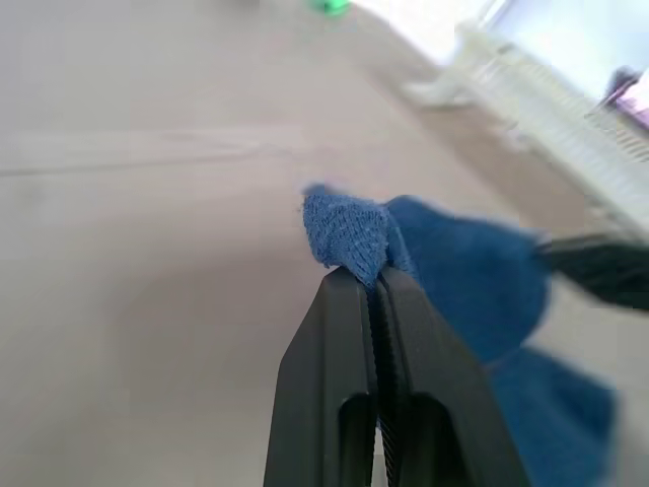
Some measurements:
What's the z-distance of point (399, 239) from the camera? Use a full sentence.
The z-distance from the camera to point (399, 239) is 0.103 m.

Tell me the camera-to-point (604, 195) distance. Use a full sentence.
From the viewpoint of this photo, point (604, 195) is 0.365 m away.

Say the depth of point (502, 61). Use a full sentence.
Point (502, 61) is at a depth of 0.379 m.

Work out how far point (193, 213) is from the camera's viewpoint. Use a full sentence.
From the viewpoint of this photo, point (193, 213) is 0.187 m away.

